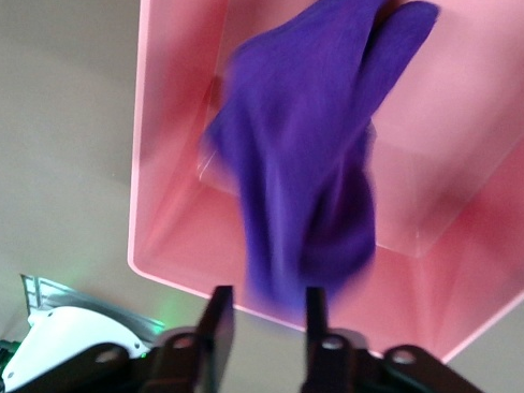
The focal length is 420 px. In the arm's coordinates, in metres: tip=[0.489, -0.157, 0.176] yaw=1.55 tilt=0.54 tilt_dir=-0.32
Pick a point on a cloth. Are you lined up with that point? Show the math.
Cloth: pixel (307, 170)
Spot straight below the gripper: (293, 222)
Error right in the picture ~ 0.005 m
Error up in the picture ~ 0.021 m
Picture right, in the arm's axes = (cos(yaw), sin(yaw)) = (cos(1.55), sin(1.55)) = (0.021, 1.000)
Picture up, in the arm's axes = (-sin(yaw), cos(yaw)) = (-1.000, 0.021)
Move = error right * picture right + error up * picture up = 0.005 * (0.021, 1.000) + 0.021 * (-1.000, 0.021) = (-0.021, 0.005) m
New position = tip + move = (0.489, -0.157) + (-0.021, 0.005) = (0.468, -0.152) m
Length of the move = sqrt((-0.021)**2 + 0.005**2) = 0.022 m
Lined up (within 0.02 m)? 0.022 >= 0.02, so no
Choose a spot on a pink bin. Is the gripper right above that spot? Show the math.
Pink bin: pixel (490, 30)
Spot straight below the gripper: (293, 222)
Error right in the picture ~ 0.102 m
Error up in the picture ~ 0.060 m
Picture right, in the arm's axes = (cos(yaw), sin(yaw)) = (cos(1.55), sin(1.55)) = (0.021, 1.000)
Picture up, in the arm's axes = (-sin(yaw), cos(yaw)) = (-1.000, 0.021)
Move = error right * picture right + error up * picture up = 0.102 * (0.021, 1.000) + 0.060 * (-1.000, 0.021) = (-0.058, 0.103) m
New position = tip + move = (0.489, -0.157) + (-0.058, 0.103) = (0.431, -0.054) m
Length of the move = sqrt((-0.058)**2 + 0.103**2) = 0.118 m
Lined up (within 0.02 m)? 0.118 >= 0.02, so no
